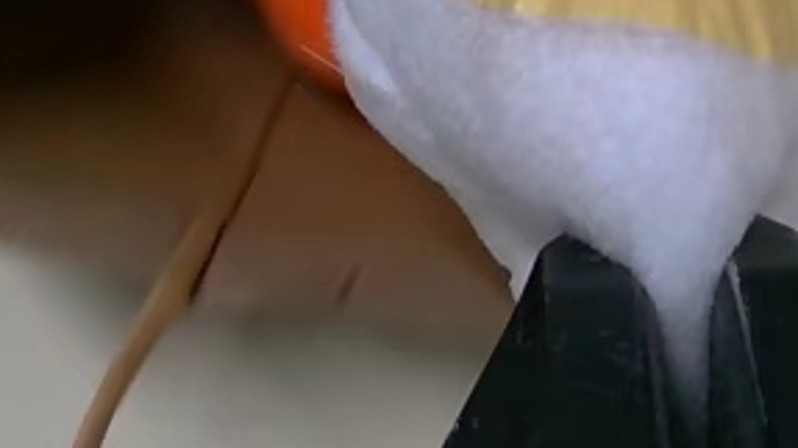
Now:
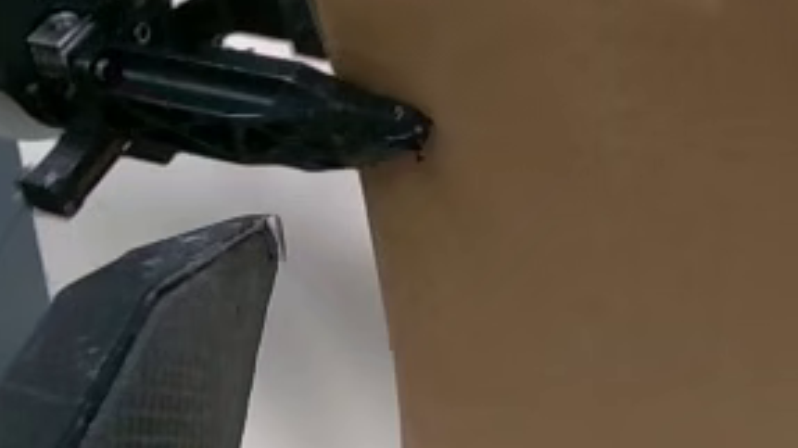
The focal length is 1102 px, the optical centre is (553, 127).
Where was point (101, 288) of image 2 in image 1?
on the gripper
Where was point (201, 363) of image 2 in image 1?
on the gripper
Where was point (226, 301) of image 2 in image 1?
on the gripper
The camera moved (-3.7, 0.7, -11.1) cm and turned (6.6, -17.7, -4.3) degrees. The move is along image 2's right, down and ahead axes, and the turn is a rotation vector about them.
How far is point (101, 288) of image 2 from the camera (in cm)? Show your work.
Same point in image 1: it moves with the camera, so can't triangulate
Depth ~ 7.8 cm
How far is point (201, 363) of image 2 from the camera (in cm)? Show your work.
Same point in image 1: it moves with the camera, so can't triangulate
Depth ~ 8.2 cm
